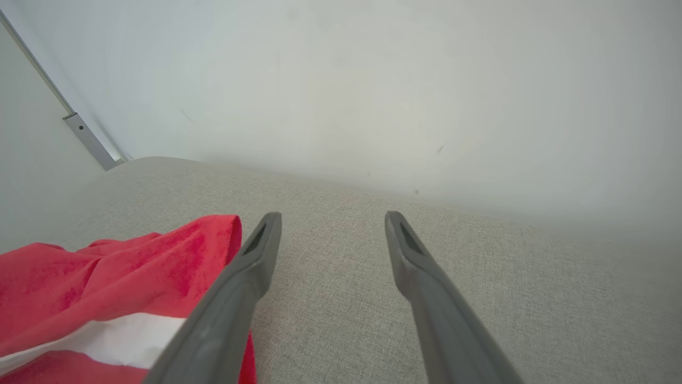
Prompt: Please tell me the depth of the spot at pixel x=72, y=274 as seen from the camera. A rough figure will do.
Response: Around 19 centimeters.

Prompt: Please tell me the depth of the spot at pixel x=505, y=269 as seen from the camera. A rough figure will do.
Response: Around 22 centimeters.

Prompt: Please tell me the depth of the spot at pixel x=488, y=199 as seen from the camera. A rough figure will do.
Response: Around 39 centimeters.

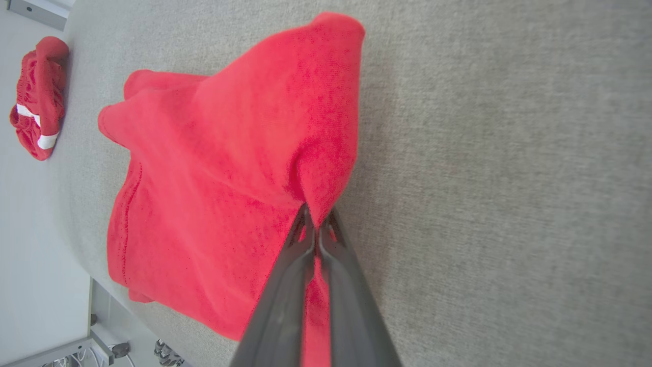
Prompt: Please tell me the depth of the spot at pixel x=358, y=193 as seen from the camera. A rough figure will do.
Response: Around 12 centimeters.

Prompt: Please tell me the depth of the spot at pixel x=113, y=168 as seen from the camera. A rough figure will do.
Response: Around 23 centimeters.

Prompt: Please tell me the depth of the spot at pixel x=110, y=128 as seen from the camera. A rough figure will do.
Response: Around 18 centimeters.

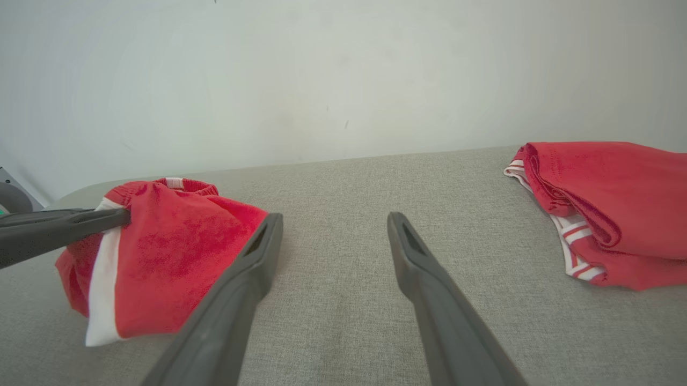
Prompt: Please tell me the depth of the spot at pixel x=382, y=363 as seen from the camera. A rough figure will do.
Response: Around 16 centimeters.

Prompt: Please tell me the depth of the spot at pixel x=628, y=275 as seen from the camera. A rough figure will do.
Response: Around 16 centimeters.

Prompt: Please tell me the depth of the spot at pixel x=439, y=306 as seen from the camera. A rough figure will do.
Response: Around 7 centimeters.

